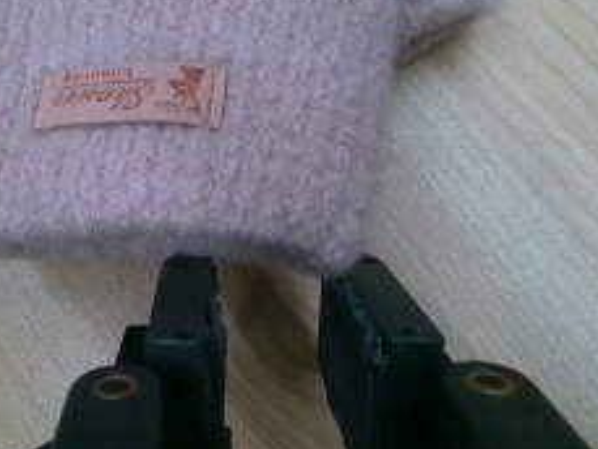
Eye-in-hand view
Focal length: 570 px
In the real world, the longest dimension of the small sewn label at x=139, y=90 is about 3cm.
